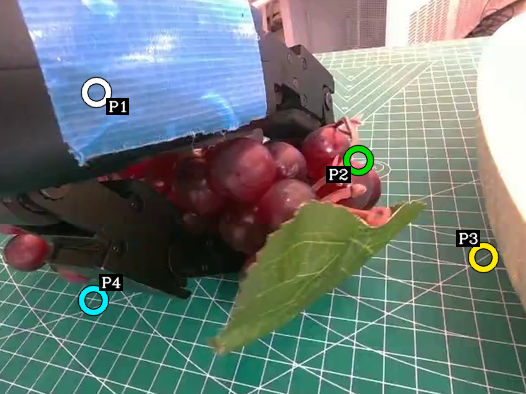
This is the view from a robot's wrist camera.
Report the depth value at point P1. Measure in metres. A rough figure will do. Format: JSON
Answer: {"estimate_m": 0.05}
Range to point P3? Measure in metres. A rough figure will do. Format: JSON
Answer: {"estimate_m": 0.13}
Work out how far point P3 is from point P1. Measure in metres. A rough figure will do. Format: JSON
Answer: {"estimate_m": 0.14}
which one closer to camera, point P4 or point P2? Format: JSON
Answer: {"estimate": "point P4"}
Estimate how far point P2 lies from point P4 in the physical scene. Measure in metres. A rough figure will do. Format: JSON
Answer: {"estimate_m": 0.15}
